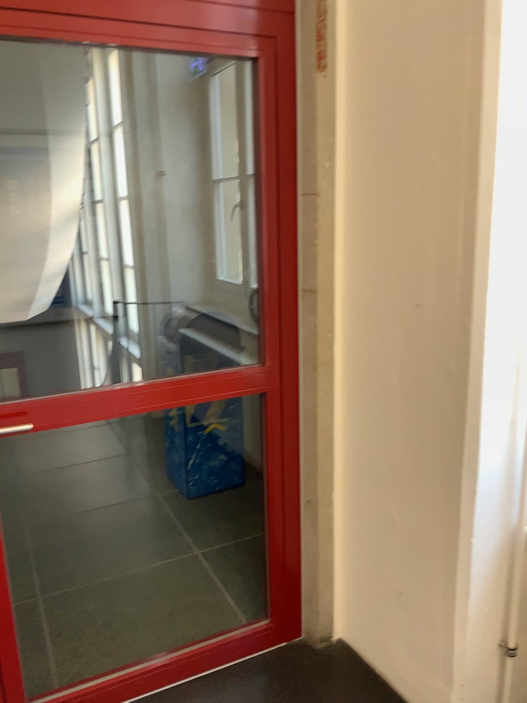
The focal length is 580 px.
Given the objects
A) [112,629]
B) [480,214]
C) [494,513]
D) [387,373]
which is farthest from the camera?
[112,629]

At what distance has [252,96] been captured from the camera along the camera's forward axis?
3316mm

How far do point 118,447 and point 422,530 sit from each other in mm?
2745

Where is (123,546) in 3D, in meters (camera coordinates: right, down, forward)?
(-0.68, 1.00, 2.87)

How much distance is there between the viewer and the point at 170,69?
13.6 ft

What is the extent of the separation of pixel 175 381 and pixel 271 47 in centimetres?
105

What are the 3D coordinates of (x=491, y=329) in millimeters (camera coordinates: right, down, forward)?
(577, -36, 1472)

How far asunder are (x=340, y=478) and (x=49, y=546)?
63.7 inches

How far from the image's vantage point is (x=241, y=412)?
3475 millimetres

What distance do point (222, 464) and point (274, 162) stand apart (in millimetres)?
2062

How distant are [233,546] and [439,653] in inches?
49.7

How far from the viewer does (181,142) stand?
13.7ft

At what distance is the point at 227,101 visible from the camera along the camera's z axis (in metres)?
3.68

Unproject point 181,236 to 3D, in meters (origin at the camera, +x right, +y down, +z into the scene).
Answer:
(-0.60, -0.79, 4.31)

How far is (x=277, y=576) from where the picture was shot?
7.07 feet

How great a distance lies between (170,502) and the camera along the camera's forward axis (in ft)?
10.9

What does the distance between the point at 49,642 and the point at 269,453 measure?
3.74 feet

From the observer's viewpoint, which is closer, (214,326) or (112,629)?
(112,629)

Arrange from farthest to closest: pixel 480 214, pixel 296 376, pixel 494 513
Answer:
1. pixel 296 376
2. pixel 494 513
3. pixel 480 214

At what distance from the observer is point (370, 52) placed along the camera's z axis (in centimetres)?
170

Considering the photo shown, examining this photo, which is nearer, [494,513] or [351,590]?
[494,513]

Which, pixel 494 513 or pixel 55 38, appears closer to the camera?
pixel 55 38

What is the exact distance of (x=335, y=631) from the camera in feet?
7.19
